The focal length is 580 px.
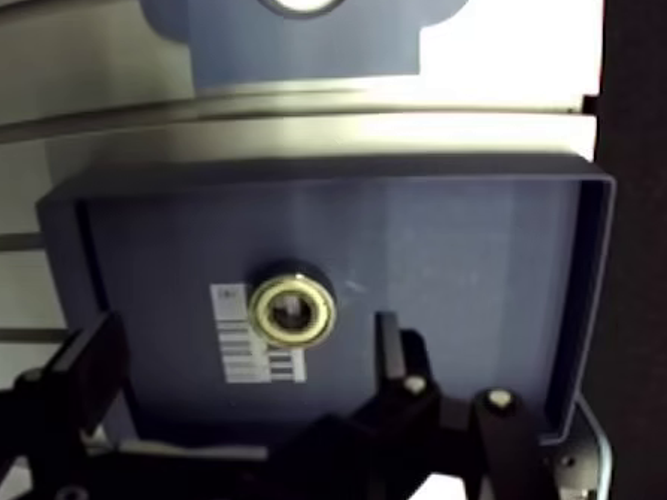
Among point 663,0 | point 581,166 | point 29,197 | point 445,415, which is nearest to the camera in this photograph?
point 445,415

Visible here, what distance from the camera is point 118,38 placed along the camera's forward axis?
194mm

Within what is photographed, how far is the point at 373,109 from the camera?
0.687 ft

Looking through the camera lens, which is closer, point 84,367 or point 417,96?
point 84,367

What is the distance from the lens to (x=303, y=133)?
0.21 m

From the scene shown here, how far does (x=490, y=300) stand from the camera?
0.23 m

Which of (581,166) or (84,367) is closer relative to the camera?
(84,367)

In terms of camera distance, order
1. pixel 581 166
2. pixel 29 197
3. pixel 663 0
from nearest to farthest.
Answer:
1. pixel 581 166
2. pixel 29 197
3. pixel 663 0

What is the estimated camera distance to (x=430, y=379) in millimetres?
127

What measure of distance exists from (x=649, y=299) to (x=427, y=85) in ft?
4.49

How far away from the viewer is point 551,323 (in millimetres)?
234

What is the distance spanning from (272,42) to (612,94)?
1149 mm

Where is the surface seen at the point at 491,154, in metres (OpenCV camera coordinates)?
(0.059, -0.036, 0.206)

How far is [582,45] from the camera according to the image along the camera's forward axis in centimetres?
19.2

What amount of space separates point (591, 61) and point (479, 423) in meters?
0.15

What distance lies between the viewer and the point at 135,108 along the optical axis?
21.0 centimetres

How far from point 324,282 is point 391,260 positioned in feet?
0.09

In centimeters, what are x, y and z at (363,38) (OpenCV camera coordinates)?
(0.9, -6.7, 17.1)

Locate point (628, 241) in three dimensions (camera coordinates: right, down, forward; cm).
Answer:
(71.0, -2.5, 124.8)

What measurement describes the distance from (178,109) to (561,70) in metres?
0.15

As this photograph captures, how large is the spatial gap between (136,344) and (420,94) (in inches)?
6.29

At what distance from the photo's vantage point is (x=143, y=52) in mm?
197
